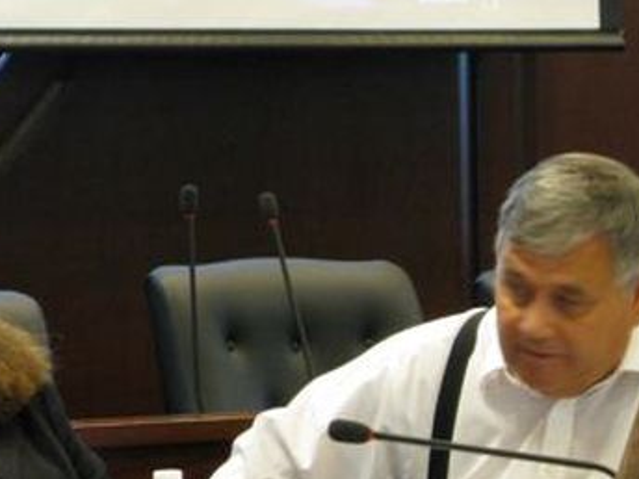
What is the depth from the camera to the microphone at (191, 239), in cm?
786.7
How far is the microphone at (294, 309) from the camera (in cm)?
779.3
